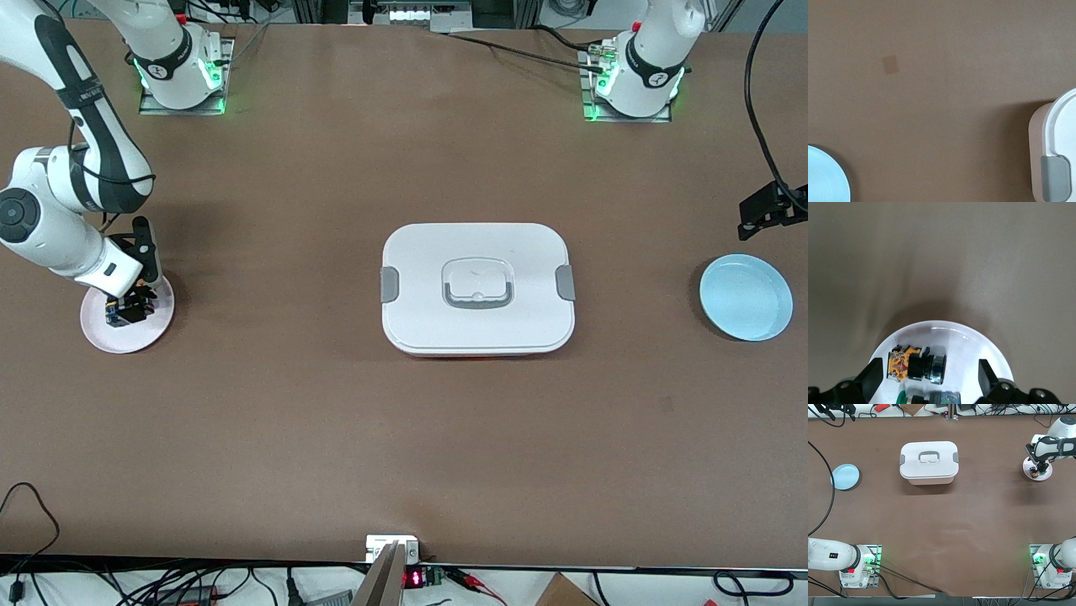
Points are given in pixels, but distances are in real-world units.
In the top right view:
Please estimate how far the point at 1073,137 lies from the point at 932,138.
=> 23.6 centimetres
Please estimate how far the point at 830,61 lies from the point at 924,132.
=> 20.5 centimetres
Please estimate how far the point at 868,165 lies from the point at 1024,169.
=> 28.2 centimetres
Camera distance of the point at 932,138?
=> 55.6 centimetres
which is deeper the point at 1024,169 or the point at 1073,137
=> the point at 1024,169
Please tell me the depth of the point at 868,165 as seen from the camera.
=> 54.6 centimetres
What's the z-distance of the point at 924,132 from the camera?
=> 55.5 centimetres
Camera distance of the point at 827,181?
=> 53.6 centimetres
